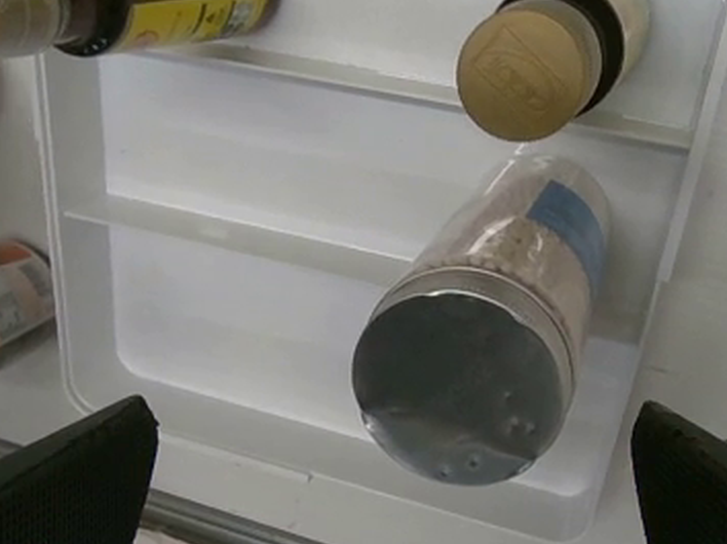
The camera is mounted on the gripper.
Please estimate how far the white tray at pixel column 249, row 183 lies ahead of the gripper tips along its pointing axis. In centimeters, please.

20.3 cm

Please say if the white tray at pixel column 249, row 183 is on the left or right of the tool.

left

